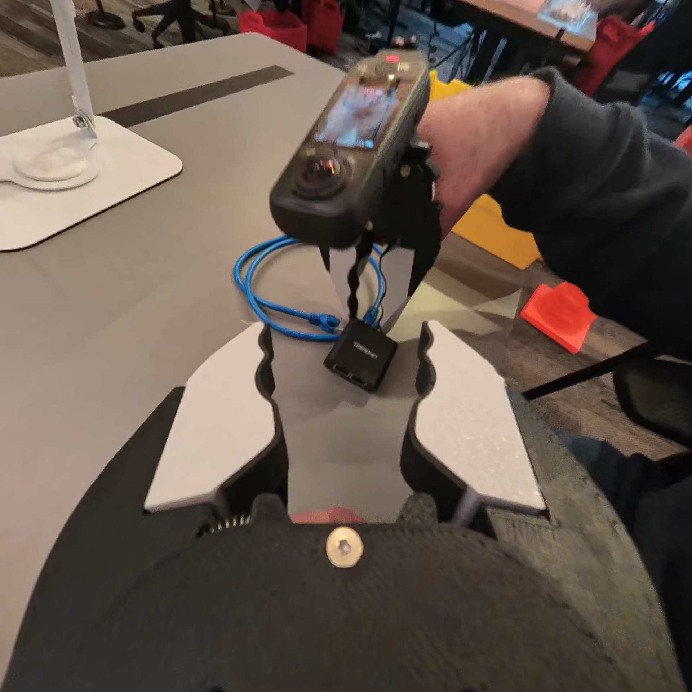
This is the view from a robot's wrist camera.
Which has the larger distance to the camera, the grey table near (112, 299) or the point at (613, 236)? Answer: It would be the grey table near (112, 299).
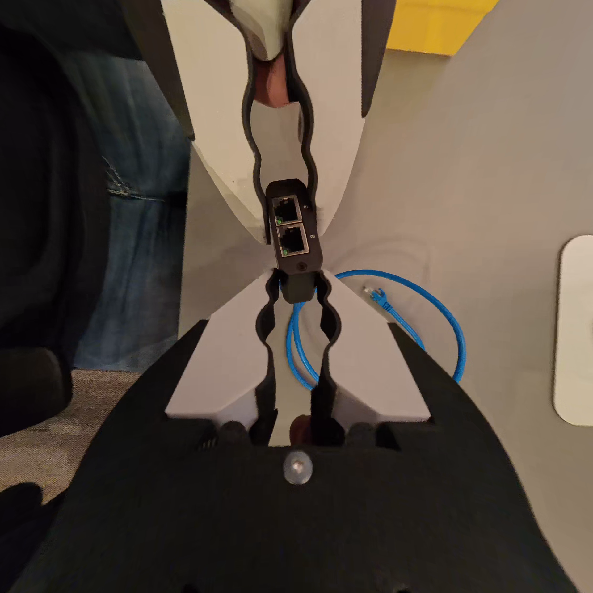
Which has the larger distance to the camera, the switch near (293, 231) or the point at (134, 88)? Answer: It would be the point at (134, 88).
